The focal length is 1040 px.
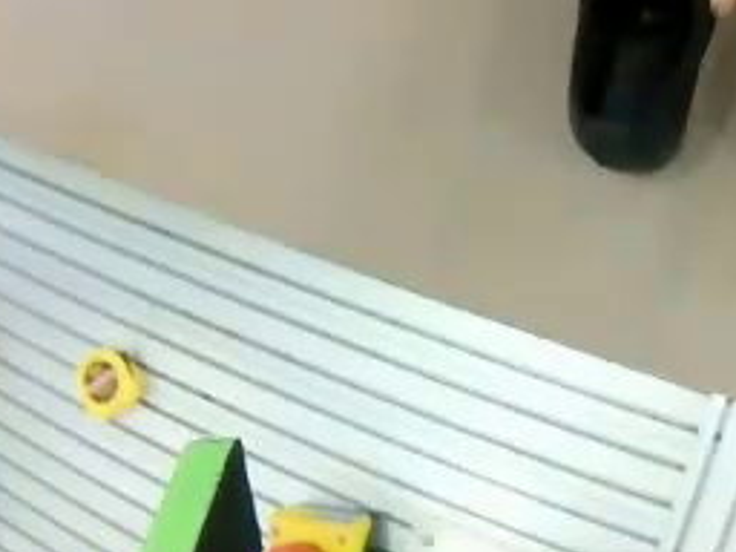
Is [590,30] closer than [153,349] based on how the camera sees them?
Yes

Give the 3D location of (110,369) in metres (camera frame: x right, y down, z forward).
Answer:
(-0.235, 0.088, 0.934)

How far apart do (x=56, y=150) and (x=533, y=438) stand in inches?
17.19

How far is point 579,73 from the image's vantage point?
568 millimetres

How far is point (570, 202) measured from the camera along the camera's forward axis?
2.121 ft

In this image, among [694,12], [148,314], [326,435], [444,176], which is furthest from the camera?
[148,314]

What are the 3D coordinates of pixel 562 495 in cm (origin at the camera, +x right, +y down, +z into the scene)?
(14.5, 17.0, 78.0)

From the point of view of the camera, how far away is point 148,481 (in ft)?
3.064

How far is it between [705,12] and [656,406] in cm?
32.8

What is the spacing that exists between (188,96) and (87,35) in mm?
116

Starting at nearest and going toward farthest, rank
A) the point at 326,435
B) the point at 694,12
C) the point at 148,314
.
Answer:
the point at 694,12 → the point at 326,435 → the point at 148,314

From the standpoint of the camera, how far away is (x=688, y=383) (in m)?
0.615

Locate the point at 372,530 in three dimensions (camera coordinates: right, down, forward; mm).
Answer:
(0, 208, 838)

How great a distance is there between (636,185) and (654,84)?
0.086 metres

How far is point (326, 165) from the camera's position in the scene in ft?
2.344

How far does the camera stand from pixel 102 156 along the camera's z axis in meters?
0.791

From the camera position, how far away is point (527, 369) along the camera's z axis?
0.793 meters

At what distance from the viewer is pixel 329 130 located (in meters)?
0.714

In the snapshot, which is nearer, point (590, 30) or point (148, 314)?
point (590, 30)

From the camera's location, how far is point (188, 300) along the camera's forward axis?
91.9 cm

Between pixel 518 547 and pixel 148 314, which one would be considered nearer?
pixel 518 547

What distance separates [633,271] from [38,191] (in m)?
0.616

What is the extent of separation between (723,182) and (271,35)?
33.4 centimetres
